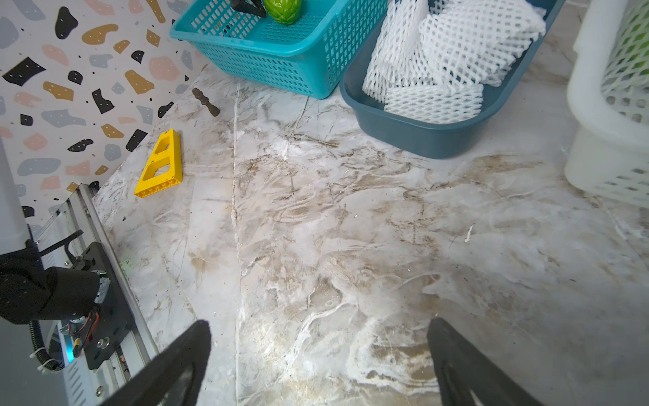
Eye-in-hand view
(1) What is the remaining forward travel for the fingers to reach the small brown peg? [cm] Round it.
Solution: 39 cm
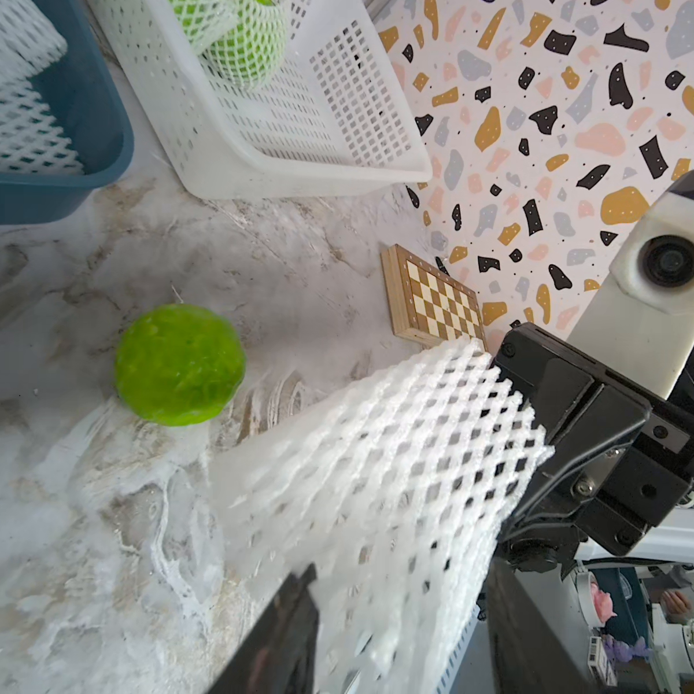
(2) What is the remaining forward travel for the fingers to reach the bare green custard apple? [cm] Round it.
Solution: 14 cm
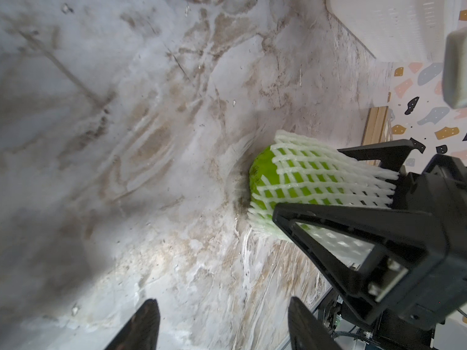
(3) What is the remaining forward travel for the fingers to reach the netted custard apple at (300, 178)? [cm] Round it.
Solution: 7 cm
